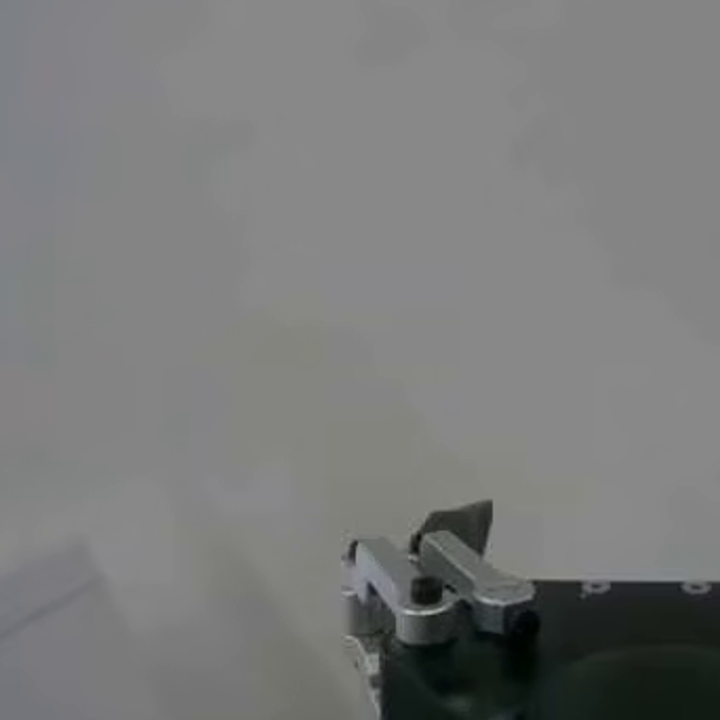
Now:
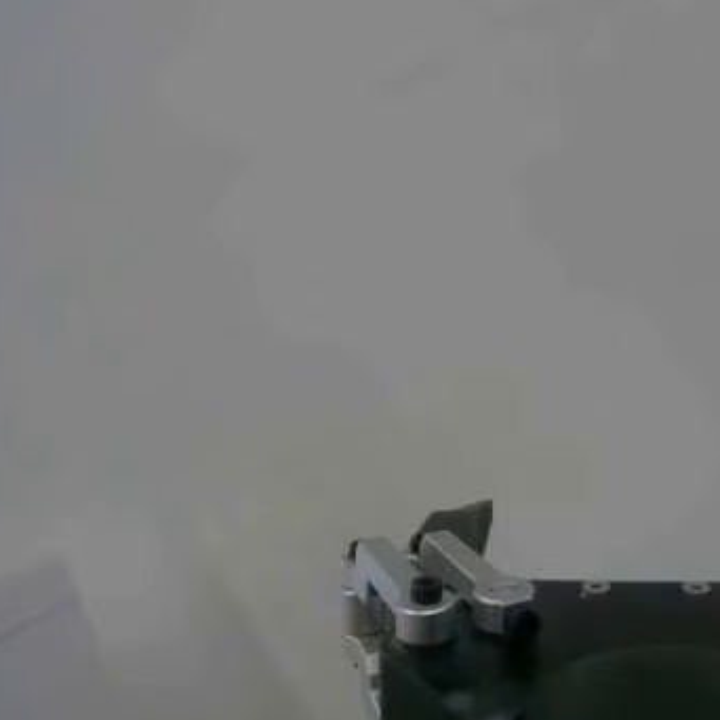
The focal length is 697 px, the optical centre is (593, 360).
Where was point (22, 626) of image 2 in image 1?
[50, 603]
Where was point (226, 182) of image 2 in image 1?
[220, 152]
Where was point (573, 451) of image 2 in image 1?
[584, 408]
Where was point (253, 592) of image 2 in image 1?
[274, 562]
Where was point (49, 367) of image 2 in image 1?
[56, 348]
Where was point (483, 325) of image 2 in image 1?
[487, 286]
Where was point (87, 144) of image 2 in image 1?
[77, 120]
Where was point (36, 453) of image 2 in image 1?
[50, 435]
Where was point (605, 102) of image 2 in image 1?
[600, 52]
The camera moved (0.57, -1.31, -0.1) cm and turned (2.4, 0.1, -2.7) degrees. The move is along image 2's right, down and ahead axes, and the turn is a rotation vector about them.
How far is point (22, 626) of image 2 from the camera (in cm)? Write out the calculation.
Match in image 1: (50, 603)
Lens distortion: too large to triangulate
Depth by eye ~ 58.2 cm
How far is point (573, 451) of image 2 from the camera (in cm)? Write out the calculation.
Match in image 1: (584, 408)
Lens distortion: small
Corrected for the turn = (584, 408) rotated by (-2.4, -0.1, 2.7) degrees = (580, 437)
Disparity in y = 437 - 451 = -14 px
Pixels from centre = 437 - 360 = 77 px
Depth = (focal length * move down - pixels from centre * move ahead) / disparity = (697 * (-1.31) - 77 * (-0.1)) / (-14) = (-913.07 - (-7.7)) / (-14) = -905.37 / (-14) = 64.7 cm
